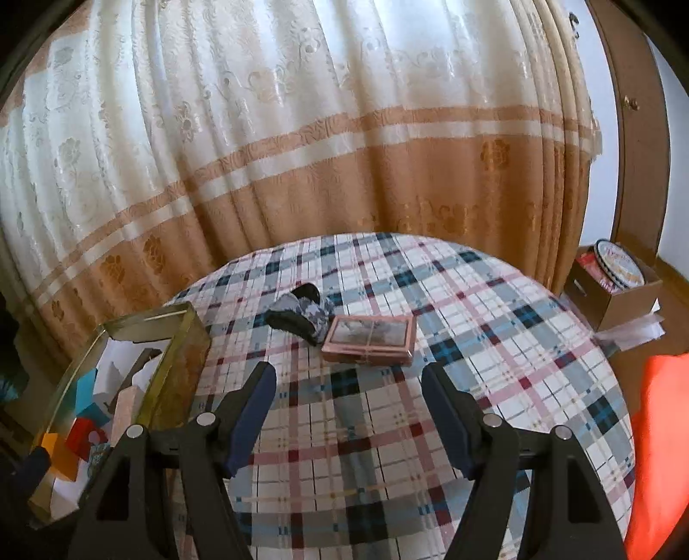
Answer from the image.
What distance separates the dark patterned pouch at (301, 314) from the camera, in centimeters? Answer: Somewhere near 23cm.
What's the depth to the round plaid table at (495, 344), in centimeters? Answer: The depth is 18cm.
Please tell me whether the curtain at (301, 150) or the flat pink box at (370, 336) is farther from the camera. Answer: The farther one is the curtain.
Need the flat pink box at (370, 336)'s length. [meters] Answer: I'd say 0.07m.
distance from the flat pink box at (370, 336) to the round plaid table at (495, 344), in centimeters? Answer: 10cm or so.
